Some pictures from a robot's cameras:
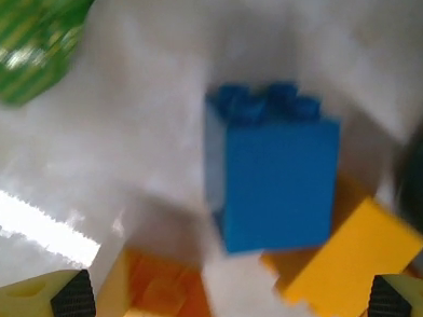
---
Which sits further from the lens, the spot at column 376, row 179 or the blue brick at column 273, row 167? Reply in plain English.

In this photo, of the blue brick at column 273, row 167 and the spot at column 376, row 179, the more distant one is the spot at column 376, row 179.

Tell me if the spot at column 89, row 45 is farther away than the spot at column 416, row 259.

no

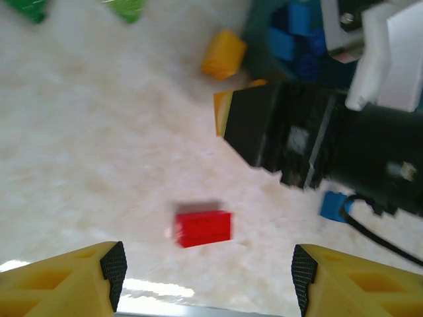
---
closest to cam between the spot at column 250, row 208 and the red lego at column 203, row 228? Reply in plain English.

Of the spot at column 250, row 208 and the red lego at column 203, row 228, the shallower in depth is the red lego at column 203, row 228.

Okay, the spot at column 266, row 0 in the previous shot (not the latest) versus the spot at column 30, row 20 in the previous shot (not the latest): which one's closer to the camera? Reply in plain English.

Of the spot at column 30, row 20 in the previous shot (not the latest) and the spot at column 266, row 0 in the previous shot (not the latest), the one nearer the lens is the spot at column 30, row 20 in the previous shot (not the latest).

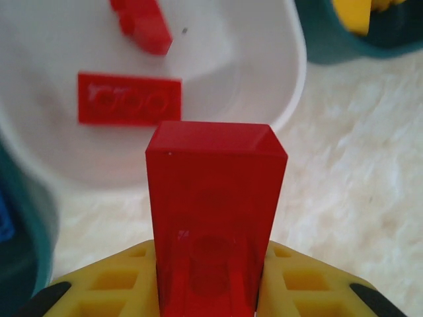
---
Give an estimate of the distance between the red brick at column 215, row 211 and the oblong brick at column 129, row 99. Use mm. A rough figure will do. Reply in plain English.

Taking depth into account, the red brick at column 215, row 211 and the oblong brick at column 129, row 99 are 127mm apart.

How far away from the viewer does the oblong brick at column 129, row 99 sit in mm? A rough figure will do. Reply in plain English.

From the lens, the oblong brick at column 129, row 99 is about 166mm away.

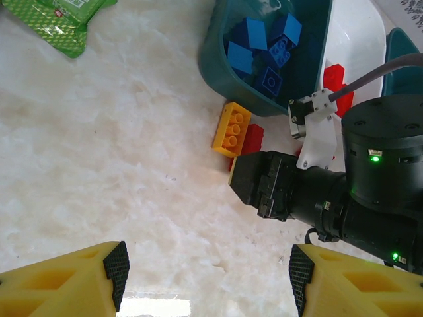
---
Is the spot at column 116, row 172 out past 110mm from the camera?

yes

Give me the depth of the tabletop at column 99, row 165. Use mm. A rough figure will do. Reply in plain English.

Seen from the camera, the tabletop at column 99, row 165 lies at a depth of 262mm.

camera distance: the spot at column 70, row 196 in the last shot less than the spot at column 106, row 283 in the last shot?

no

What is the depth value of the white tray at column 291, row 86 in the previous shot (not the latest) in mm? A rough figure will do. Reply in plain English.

The camera sees the white tray at column 291, row 86 in the previous shot (not the latest) at a depth of 155mm.

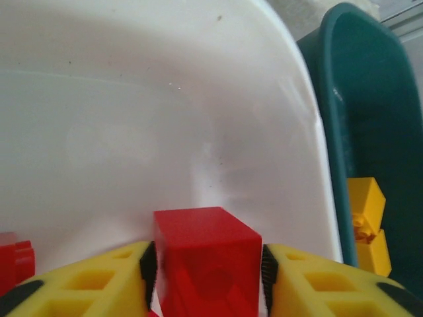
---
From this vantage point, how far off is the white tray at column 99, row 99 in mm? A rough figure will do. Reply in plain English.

The range from the camera to the white tray at column 99, row 99 is 115mm.

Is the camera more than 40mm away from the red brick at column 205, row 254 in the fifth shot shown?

yes

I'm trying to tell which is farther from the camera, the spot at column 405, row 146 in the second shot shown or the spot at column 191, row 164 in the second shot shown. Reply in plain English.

Between the spot at column 405, row 146 in the second shot shown and the spot at column 191, row 164 in the second shot shown, the more distant from the lens is the spot at column 191, row 164 in the second shot shown.

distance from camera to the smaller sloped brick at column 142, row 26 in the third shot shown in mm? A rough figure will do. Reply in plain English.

The smaller sloped brick at column 142, row 26 in the third shot shown appears at a camera distance of 158mm.

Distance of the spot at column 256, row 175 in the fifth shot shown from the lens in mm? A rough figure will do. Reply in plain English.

In camera coordinates, the spot at column 256, row 175 in the fifth shot shown has a depth of 135mm.

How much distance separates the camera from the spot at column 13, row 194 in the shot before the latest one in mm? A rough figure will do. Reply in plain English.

In camera coordinates, the spot at column 13, row 194 in the shot before the latest one has a depth of 224mm.

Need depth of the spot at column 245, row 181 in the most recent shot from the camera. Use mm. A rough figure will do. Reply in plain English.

The spot at column 245, row 181 in the most recent shot is at a depth of 139mm.

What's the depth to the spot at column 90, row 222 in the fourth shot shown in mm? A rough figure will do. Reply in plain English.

Along the camera's viewing axis, the spot at column 90, row 222 in the fourth shot shown is 255mm out.

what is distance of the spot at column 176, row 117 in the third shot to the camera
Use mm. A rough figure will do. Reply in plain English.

The scene depth at the spot at column 176, row 117 in the third shot is 177mm.

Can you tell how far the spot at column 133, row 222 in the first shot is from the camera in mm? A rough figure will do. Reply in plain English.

The spot at column 133, row 222 in the first shot sits 147mm from the camera.

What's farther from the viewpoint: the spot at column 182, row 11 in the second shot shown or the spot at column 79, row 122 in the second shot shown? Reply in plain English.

Comparing how far the spot at column 182, row 11 in the second shot shown and the spot at column 79, row 122 in the second shot shown are from the camera, the farther is the spot at column 182, row 11 in the second shot shown.

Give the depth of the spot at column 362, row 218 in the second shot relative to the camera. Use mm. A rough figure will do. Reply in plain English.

The camera is separated from the spot at column 362, row 218 in the second shot by 473mm.

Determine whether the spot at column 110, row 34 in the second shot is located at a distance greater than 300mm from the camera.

no

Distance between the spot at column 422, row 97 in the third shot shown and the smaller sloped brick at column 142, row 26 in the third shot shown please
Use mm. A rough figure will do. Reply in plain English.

Taking depth into account, the spot at column 422, row 97 in the third shot shown and the smaller sloped brick at column 142, row 26 in the third shot shown are 288mm apart.

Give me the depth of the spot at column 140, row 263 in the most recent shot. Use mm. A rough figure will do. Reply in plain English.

Seen from the camera, the spot at column 140, row 263 in the most recent shot lies at a depth of 80mm.

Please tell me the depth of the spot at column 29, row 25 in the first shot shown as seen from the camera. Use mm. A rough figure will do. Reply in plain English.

Looking through the camera, the spot at column 29, row 25 in the first shot shown is about 107mm away.

